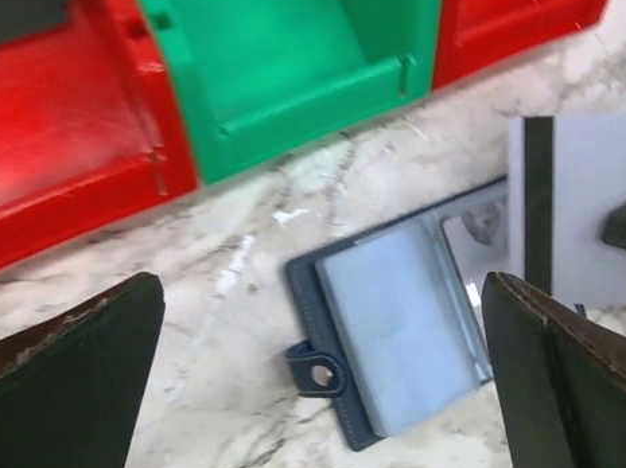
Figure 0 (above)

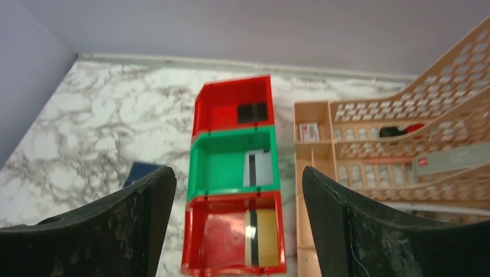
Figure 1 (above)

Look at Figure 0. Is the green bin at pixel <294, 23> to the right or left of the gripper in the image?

left

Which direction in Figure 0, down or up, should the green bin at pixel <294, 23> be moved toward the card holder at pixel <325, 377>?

down

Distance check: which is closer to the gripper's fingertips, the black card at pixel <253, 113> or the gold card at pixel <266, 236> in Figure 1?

gold card

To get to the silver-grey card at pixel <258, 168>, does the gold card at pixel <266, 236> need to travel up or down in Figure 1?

up

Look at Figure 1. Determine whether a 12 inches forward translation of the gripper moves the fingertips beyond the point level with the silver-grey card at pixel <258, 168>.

Yep

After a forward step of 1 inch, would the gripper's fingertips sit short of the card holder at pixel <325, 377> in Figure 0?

Yep

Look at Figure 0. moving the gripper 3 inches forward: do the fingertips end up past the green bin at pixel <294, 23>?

Nope

